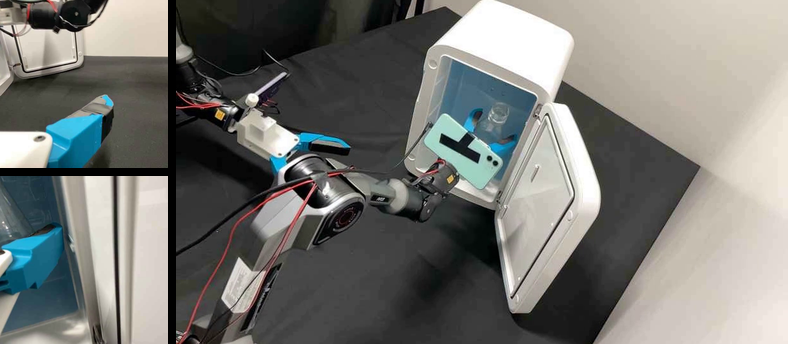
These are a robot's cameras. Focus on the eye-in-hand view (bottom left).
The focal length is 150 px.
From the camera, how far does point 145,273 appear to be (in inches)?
4.58

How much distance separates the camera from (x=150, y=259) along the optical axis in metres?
0.11

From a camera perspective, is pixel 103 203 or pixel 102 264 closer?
pixel 103 203

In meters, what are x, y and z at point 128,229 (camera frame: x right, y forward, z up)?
(0.031, 0.110, 0.021)

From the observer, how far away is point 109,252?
128mm

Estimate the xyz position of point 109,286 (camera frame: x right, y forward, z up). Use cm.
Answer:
(2.4, 14.7, -2.6)

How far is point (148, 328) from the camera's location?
0.14 meters

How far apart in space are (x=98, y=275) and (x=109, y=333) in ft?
0.24

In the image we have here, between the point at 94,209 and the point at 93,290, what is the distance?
0.09m

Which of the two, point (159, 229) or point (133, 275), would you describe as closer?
point (159, 229)

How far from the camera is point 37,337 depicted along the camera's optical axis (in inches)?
9.89

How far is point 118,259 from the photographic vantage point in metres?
0.12

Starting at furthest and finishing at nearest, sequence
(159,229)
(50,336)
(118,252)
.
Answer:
(50,336) → (118,252) → (159,229)

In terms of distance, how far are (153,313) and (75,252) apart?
8.7cm

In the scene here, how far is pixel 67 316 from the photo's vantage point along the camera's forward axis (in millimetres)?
279

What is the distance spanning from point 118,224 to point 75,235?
0.05 m

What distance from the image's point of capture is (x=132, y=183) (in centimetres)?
9.7

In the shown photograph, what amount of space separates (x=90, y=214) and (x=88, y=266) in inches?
2.13

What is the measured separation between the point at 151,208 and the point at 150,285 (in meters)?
0.06

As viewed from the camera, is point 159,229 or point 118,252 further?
point 118,252

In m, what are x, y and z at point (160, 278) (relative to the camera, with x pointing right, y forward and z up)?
(0.053, 0.110, -0.013)

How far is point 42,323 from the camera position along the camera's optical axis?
0.27 m

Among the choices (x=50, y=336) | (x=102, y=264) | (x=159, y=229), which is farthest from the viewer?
(x=50, y=336)
